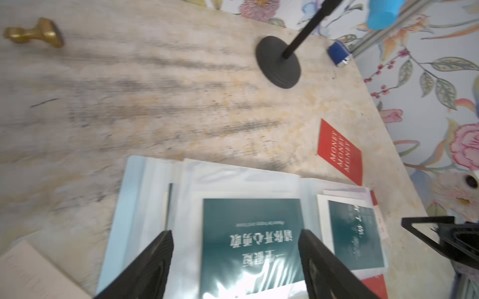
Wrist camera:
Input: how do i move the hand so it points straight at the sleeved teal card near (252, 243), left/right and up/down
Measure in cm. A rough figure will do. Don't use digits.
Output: Right two centimetres, down ten centimetres
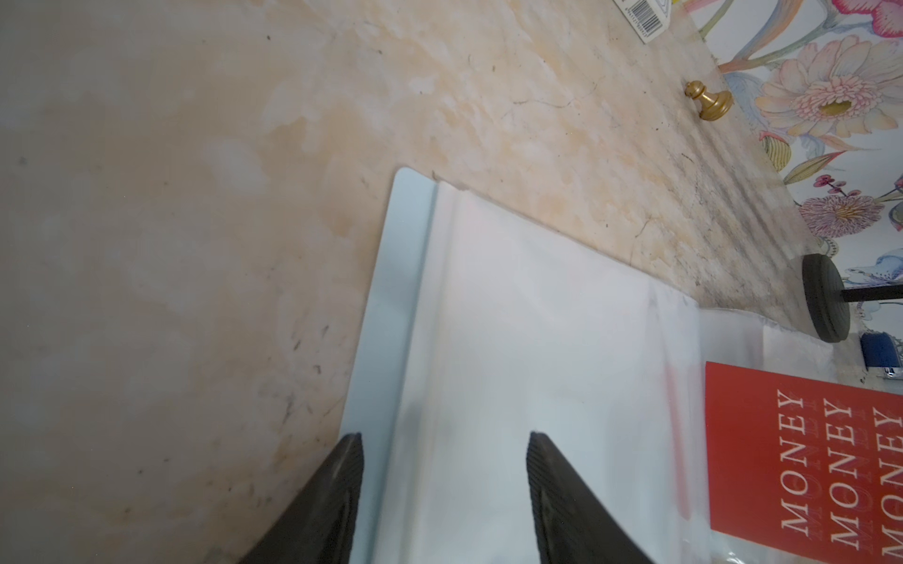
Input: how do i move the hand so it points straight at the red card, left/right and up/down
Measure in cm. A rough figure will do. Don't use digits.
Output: Right twenty centimetres, down eight centimetres
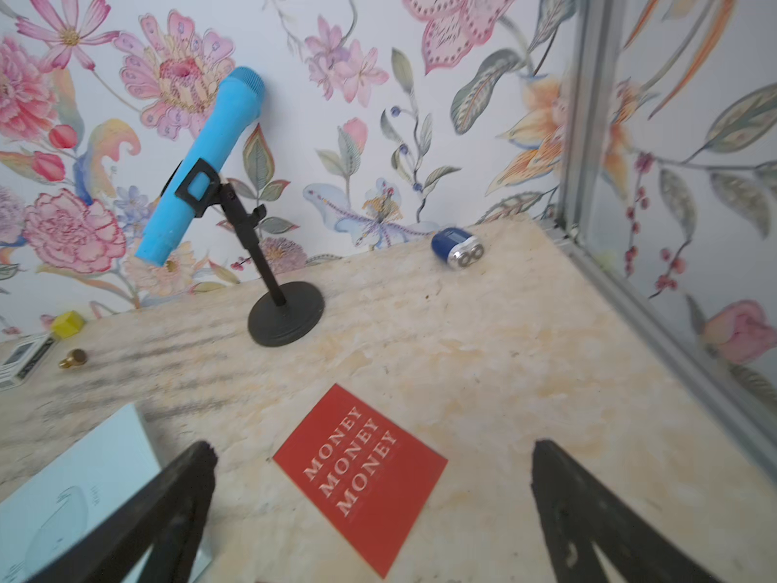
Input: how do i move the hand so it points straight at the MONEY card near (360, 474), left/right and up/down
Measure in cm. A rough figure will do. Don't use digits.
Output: Left one centimetre, down nineteen centimetres
